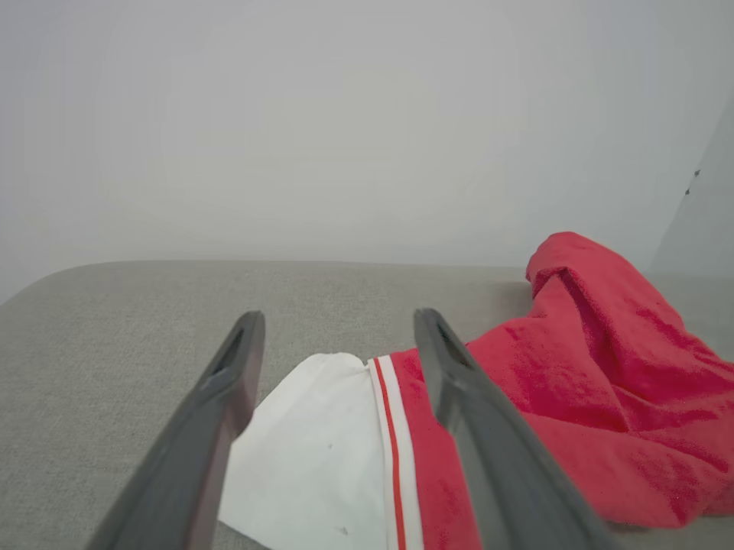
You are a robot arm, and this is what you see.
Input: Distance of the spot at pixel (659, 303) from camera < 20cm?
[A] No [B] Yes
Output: A
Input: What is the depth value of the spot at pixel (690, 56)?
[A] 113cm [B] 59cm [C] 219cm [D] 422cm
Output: B
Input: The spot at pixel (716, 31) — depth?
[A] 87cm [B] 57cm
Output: B
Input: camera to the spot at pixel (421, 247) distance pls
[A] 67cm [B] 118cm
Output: A
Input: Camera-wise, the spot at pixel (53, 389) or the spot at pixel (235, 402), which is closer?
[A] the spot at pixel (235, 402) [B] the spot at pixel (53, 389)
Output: A
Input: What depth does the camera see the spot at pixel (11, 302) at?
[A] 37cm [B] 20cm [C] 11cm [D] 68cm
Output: A
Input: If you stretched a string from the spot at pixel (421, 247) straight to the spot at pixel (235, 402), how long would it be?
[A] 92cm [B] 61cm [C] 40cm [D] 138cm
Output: B
